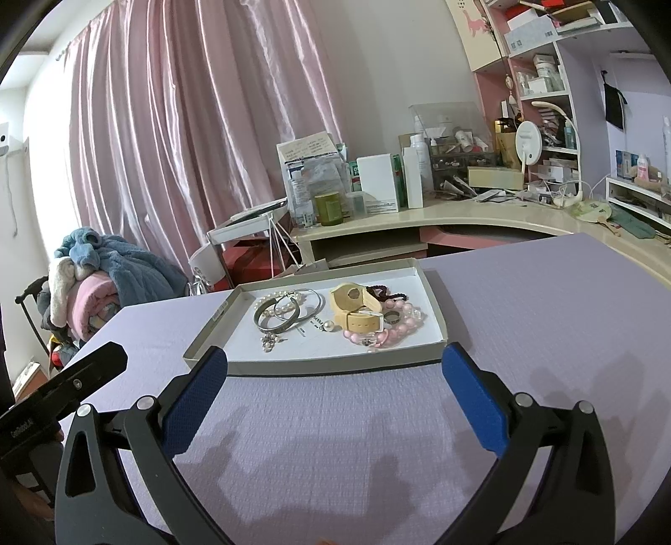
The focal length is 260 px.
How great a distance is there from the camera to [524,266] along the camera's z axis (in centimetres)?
32.7

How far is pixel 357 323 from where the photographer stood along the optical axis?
0.875 feet

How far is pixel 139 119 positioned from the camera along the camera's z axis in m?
0.82

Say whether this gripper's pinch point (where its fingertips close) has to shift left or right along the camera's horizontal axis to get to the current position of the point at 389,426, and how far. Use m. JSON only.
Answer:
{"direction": "right", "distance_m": 0.042}

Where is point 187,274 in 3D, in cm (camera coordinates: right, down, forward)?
(-74.6, 0.7, 116.0)

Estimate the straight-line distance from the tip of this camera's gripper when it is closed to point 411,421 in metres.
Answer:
0.11

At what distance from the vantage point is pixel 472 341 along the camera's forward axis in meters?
0.23

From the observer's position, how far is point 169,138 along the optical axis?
0.86 meters

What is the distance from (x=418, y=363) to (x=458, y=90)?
121.5cm

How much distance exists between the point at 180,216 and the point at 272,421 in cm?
113.0

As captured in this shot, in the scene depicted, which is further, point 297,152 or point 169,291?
point 169,291

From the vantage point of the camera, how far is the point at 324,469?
0.15 metres

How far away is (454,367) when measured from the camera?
0.312 ft

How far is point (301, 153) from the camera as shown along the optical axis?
0.82 metres

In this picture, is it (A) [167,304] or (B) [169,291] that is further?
(B) [169,291]

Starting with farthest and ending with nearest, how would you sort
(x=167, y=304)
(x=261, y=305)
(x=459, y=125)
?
(x=459, y=125), (x=167, y=304), (x=261, y=305)

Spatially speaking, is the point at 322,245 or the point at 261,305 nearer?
the point at 261,305

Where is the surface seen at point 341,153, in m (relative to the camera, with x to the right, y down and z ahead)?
(0.022, -0.417, 0.837)

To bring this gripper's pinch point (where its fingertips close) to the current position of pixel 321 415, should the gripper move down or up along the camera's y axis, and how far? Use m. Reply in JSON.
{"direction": "down", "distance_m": 0.086}

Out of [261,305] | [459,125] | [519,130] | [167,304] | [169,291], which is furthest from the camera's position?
[169,291]

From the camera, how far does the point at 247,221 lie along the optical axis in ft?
2.27

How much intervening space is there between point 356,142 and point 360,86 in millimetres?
260

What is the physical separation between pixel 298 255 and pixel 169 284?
75.4 cm

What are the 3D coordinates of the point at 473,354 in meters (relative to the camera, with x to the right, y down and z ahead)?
(0.135, 0.080, 0.217)

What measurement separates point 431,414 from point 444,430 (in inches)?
0.76

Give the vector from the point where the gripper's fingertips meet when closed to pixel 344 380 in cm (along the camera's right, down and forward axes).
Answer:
(0.8, 6.6, 10.2)

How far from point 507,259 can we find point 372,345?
280 mm
